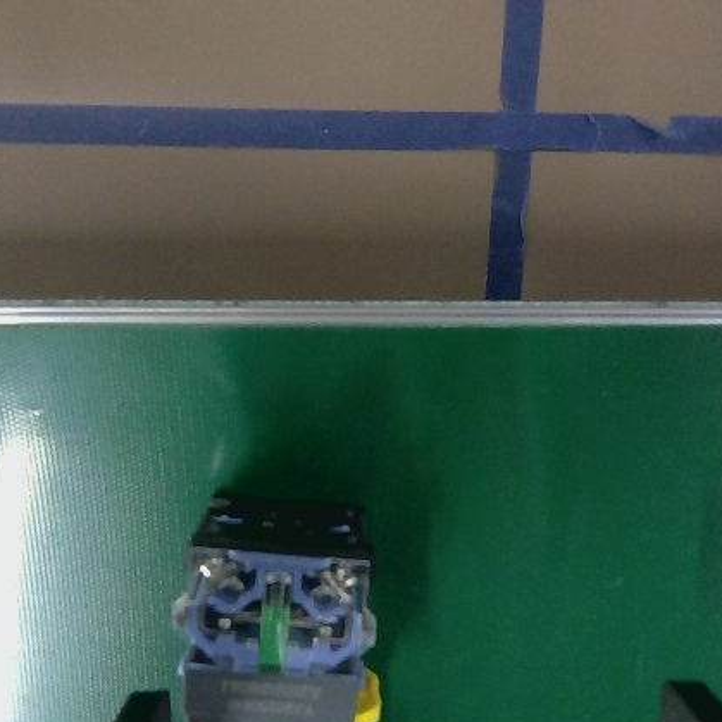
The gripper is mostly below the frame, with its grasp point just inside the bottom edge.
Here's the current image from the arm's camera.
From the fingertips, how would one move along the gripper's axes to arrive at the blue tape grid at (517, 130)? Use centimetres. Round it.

right 3 centimetres; up 13 centimetres; forward 7 centimetres

